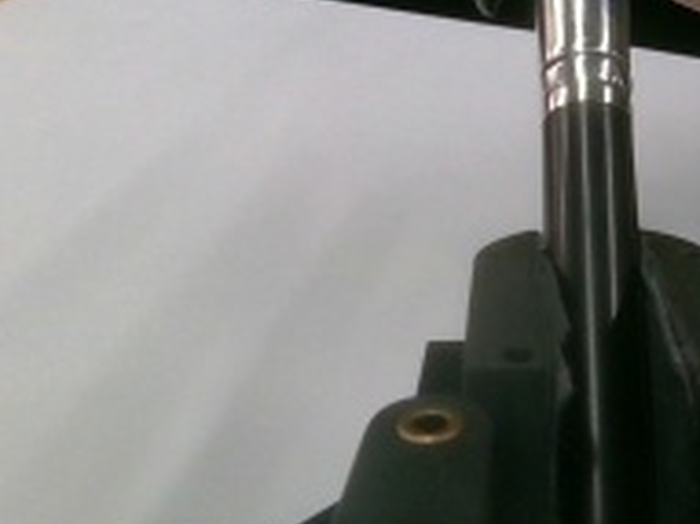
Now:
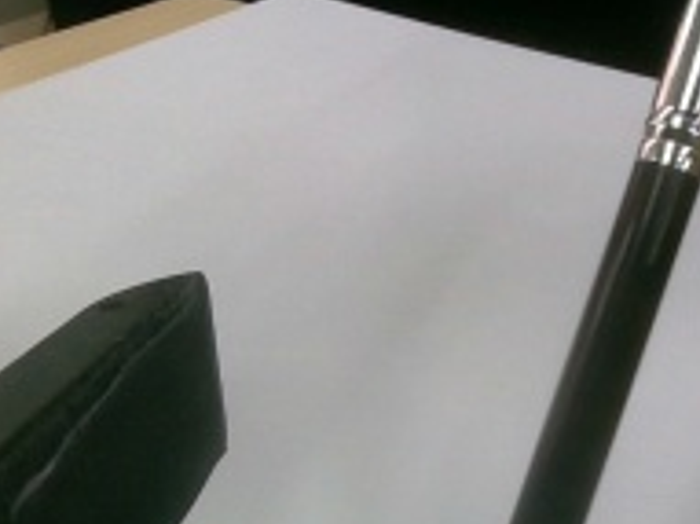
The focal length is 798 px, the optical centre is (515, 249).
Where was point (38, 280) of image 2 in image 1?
out of view
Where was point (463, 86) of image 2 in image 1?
[298, 50]
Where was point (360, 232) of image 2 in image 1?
[198, 221]
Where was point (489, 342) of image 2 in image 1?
[344, 320]
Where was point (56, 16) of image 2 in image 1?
out of view
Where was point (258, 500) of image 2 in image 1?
[107, 523]
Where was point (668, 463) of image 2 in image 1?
hidden
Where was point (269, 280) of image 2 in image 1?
[100, 285]
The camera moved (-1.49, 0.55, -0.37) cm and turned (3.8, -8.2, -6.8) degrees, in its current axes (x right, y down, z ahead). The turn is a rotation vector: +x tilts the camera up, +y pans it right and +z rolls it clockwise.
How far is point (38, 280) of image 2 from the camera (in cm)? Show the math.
Match in image 1: out of view, so can't triangulate
Estimated depth ≈ 30.1 cm
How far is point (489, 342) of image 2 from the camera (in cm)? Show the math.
Match in image 1: (344, 320)
Lens distortion: small
With the camera's turn undone = (344, 320) rotated by (-3.8, 8.2, 6.8) degrees = (449, 358)
Disparity in x = 449 − 489 = -40 px
Pixels from centre = 449 − 515 = -66 px
Depth = (focal length × move right − pixels from centre × move ahead) / disparity = (798 × (-1.49) − (-66) × (-0.37)) / (-40) = (-1189.02 − 24.42) / (-40) = -1213.44 / (-40) = 30.3 cm
